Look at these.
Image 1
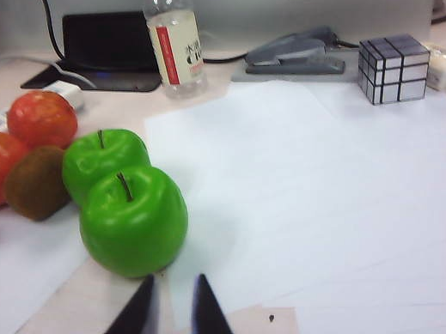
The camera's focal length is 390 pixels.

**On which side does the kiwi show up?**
Left.

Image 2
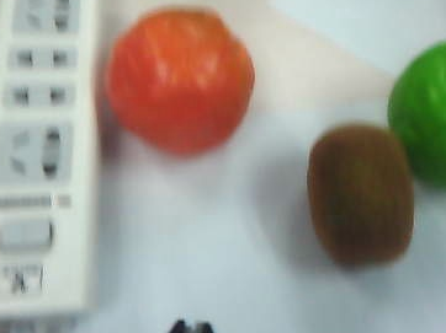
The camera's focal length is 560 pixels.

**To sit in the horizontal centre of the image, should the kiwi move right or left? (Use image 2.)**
Left.

